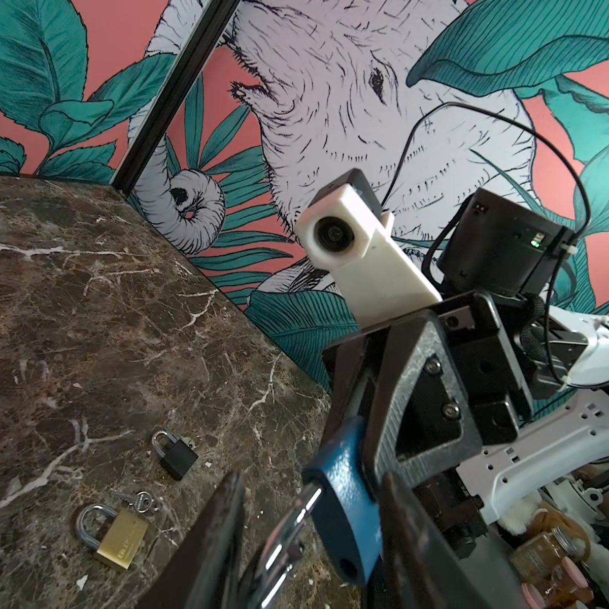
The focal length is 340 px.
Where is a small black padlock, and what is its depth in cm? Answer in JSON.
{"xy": [178, 458], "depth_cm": 35.5}
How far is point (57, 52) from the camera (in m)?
0.494
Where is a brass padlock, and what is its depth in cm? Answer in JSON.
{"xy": [121, 542], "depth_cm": 27.0}
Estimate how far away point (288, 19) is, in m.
0.647
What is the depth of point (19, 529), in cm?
24.3
